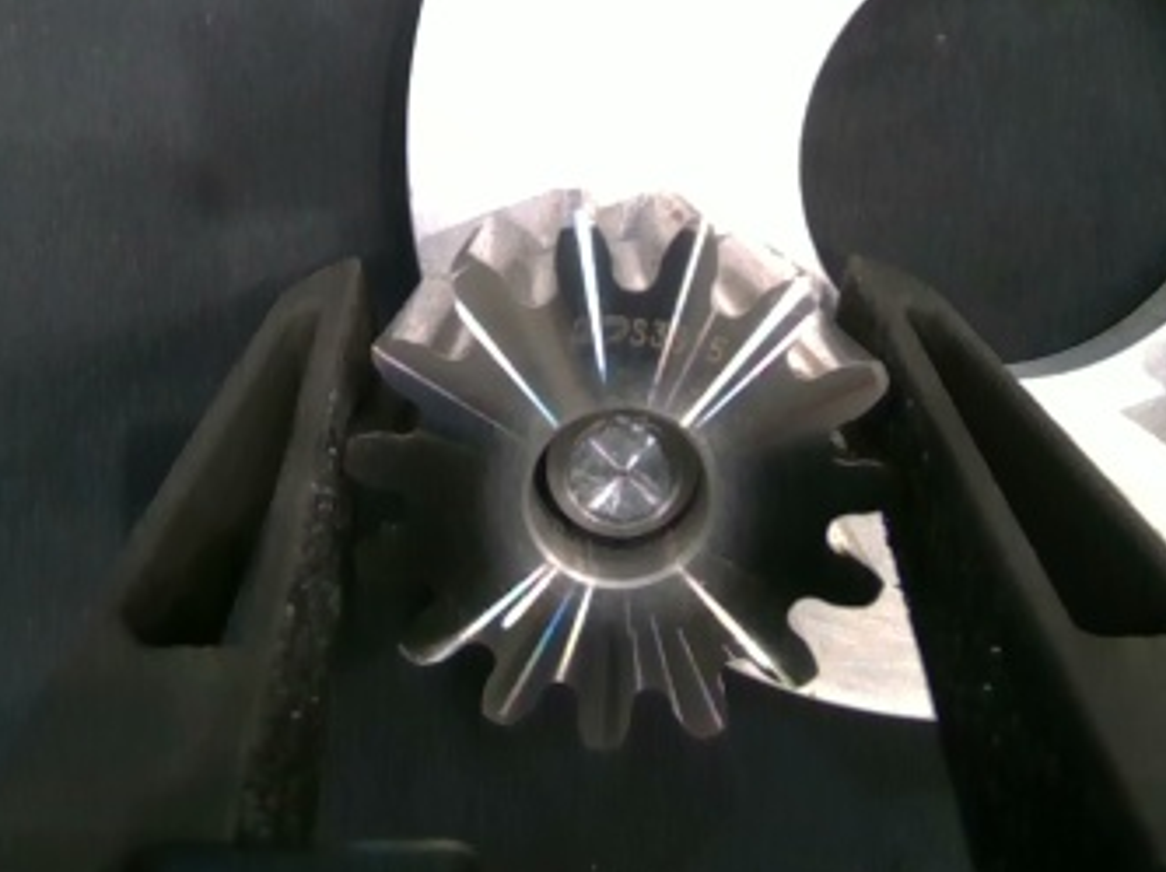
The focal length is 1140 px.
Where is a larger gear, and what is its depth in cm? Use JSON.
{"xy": [632, 376], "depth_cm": 9.9}
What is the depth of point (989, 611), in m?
0.084
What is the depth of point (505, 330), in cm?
9.8
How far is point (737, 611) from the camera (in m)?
0.104
